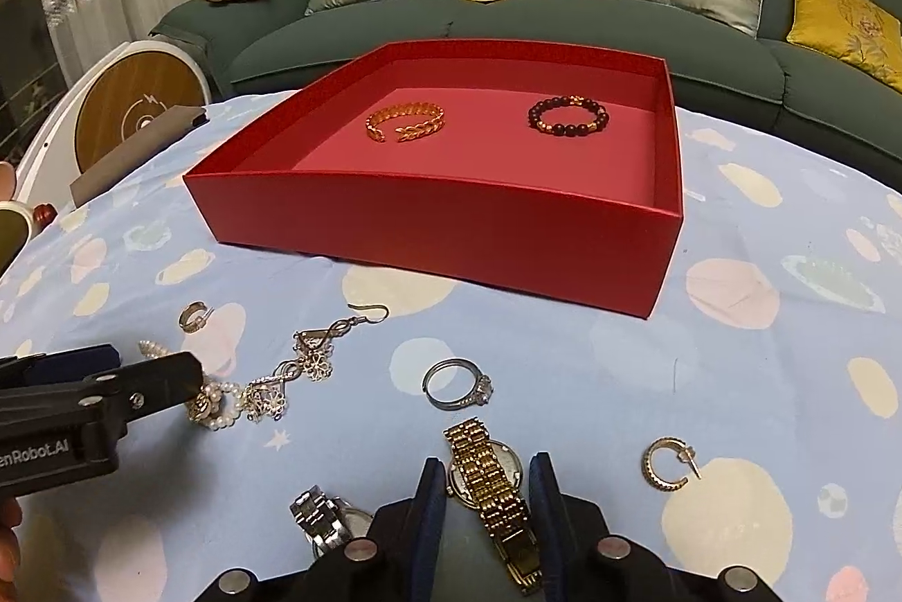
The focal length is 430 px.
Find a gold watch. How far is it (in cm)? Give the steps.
Position in the image: (505, 516)
Endpoints: (480, 515), (519, 495)
Size in the image = sqrt((519 - 480)**2 + (515 - 495)**2) = 44 px
Physical size ~ 1.3 cm
Depth = focal length * physical size / size in the image = 430 * 1.3 / 44 = 12.7 cm
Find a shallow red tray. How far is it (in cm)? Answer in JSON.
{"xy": [493, 201], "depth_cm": 13.7}
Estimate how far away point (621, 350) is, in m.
0.153
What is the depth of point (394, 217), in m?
0.158
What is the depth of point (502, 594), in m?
0.107
